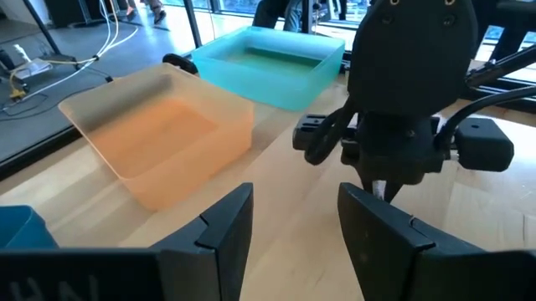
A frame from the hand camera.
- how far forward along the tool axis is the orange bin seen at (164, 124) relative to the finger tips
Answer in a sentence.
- Only counting the approach direction, the orange bin is forward of the fingertip plane by 36 cm.
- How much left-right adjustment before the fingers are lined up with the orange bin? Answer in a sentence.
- The left/right displacement of the orange bin relative to the tool tip is 19 cm left.
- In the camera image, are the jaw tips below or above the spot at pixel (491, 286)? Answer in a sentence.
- In the camera image, the jaw tips are above the spot at pixel (491, 286).
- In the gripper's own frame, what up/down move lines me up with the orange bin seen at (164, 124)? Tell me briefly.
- You'd move 6 cm down.
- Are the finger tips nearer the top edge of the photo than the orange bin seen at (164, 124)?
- No.
